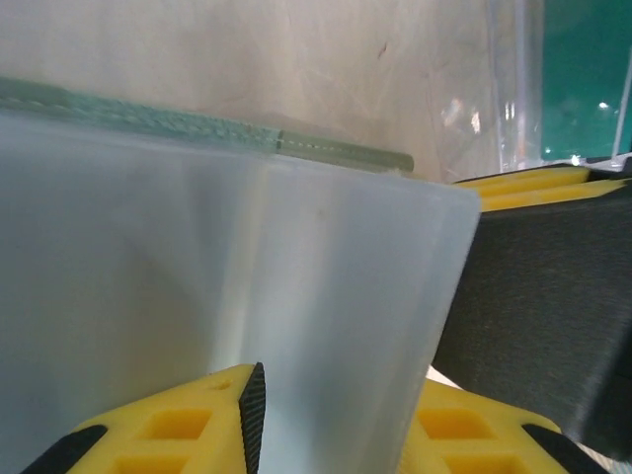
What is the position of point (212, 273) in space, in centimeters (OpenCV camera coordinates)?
(-2.2, 0.8, 8.9)

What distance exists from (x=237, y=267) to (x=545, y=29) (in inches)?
6.24

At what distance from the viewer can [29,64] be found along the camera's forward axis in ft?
0.20

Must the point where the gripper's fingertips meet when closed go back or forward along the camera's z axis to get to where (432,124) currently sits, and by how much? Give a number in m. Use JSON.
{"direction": "forward", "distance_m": 0.042}

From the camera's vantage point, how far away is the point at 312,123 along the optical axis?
0.10 m

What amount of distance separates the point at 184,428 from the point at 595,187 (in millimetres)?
96

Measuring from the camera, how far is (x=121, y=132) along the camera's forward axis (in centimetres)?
7.2

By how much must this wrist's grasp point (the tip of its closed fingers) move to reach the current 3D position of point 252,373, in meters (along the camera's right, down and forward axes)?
(-0.013, -0.007, -0.011)

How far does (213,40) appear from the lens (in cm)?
7.8

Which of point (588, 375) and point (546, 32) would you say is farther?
point (546, 32)

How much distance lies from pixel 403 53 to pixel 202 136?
68mm

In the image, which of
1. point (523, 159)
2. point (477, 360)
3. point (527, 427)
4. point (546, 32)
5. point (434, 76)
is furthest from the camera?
point (523, 159)

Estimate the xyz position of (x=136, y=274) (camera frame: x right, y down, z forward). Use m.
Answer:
(-0.035, 0.007, 0.078)

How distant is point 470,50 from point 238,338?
124 millimetres

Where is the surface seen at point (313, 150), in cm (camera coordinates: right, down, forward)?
(0.1, -2.4, 10.4)

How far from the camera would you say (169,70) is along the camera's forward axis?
7.4 centimetres

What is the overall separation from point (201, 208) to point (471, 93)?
0.375 feet

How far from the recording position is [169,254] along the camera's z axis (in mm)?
82

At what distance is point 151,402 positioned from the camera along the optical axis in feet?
0.23

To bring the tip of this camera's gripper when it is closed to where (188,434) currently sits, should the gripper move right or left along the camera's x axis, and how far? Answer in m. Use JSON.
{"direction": "left", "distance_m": 0.023}

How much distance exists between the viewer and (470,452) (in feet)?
0.18

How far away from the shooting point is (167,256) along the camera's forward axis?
3.20 inches

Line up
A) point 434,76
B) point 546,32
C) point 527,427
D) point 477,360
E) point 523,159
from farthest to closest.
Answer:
point 523,159 → point 546,32 → point 434,76 → point 477,360 → point 527,427

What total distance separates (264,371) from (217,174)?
0.159ft

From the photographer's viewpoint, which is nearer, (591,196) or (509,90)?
(591,196)

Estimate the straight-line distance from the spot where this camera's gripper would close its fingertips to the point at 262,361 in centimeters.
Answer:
1.4
